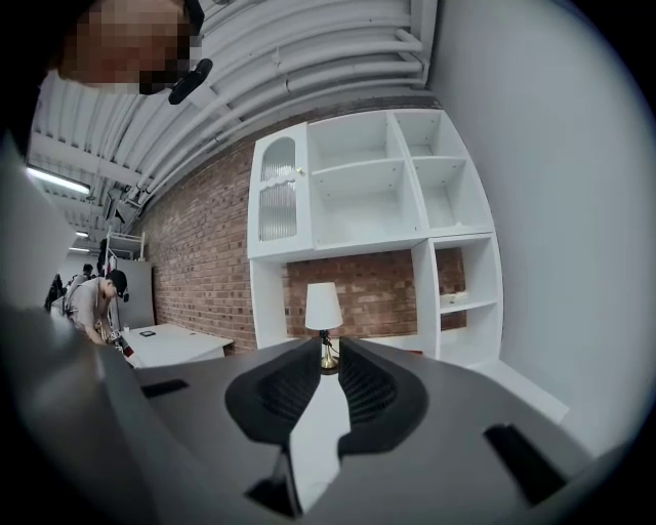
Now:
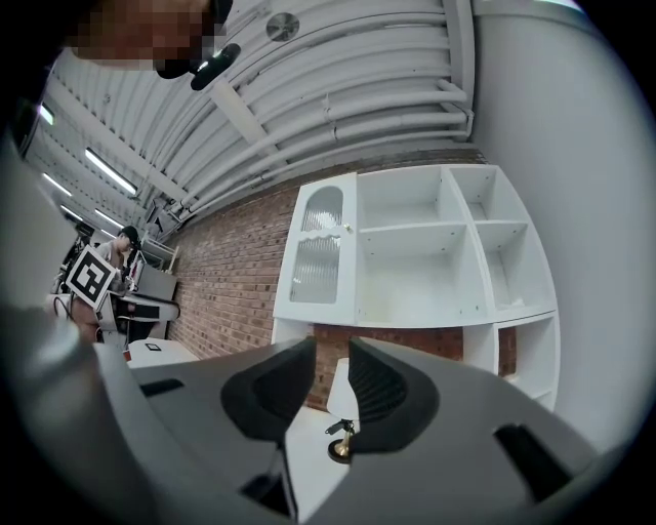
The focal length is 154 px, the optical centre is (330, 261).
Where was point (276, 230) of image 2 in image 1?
[238, 188]
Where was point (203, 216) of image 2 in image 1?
[162, 194]
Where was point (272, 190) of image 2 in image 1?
[228, 150]
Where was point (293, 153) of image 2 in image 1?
[246, 110]
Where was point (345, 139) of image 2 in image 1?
[298, 91]
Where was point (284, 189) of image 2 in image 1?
[240, 147]
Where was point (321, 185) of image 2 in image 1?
[275, 137]
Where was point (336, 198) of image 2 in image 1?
[290, 147]
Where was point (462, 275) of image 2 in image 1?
[405, 204]
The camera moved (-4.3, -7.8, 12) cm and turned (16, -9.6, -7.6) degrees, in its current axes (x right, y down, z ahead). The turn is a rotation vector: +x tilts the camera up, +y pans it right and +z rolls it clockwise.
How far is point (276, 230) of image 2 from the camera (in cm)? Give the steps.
Match in image 1: (238, 188)
Lens distortion: too large to triangulate
Depth by eye ≈ 122.5 cm
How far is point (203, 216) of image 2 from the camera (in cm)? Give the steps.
Match in image 1: (162, 194)
Lens distortion: too large to triangulate
Depth by eye ≈ 217.3 cm
